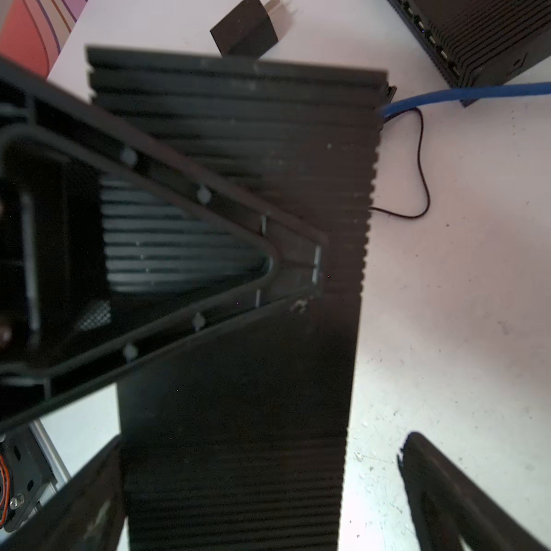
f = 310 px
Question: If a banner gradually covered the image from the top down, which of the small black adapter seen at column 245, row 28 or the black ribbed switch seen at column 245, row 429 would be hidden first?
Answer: the small black adapter

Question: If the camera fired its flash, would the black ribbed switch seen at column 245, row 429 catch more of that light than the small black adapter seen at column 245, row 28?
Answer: yes

